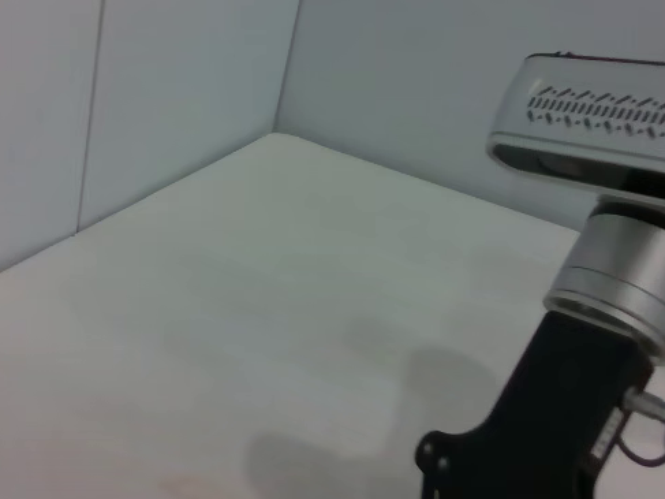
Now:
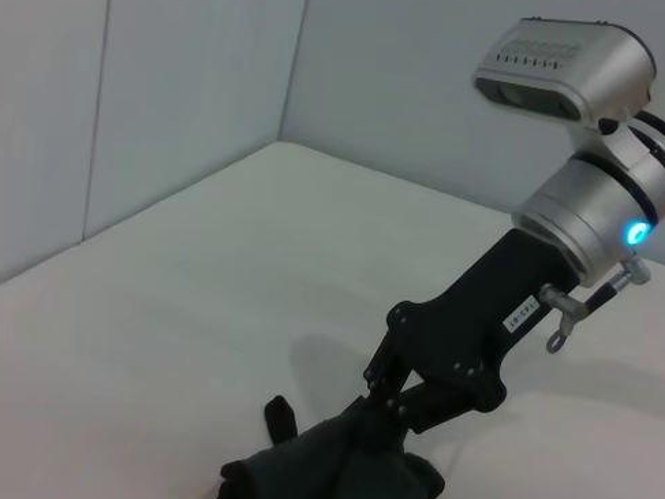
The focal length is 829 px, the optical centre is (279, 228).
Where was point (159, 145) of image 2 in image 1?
[154, 135]
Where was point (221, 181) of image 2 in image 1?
[217, 170]
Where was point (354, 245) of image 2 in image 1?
[349, 235]
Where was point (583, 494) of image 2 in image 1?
hidden
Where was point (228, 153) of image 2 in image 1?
[224, 142]
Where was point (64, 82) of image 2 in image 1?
[58, 72]
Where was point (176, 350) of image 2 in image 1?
[171, 341]
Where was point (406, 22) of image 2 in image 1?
[403, 11]
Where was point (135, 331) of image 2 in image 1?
[130, 322]
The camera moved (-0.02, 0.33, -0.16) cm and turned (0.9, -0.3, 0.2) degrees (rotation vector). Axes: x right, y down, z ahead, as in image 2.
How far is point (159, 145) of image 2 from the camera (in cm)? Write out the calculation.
In image 1: (154, 135)
Lens distortion: small
With the camera's turn undone = (154, 135) rotated by (-0.9, 0.3, -0.2) degrees = (158, 149)
Disparity in y = 149 - 145 = 4 px, too small to triangulate
Depth by eye: about 72.5 cm
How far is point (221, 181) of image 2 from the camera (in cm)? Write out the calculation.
In image 1: (217, 170)
Lens distortion: small
With the camera's turn undone = (217, 170) rotated by (-0.9, 0.3, -0.2) degrees = (221, 183)
Disparity in y = 183 - 181 = 2 px, too small to triangulate
Depth by eye: about 83.0 cm
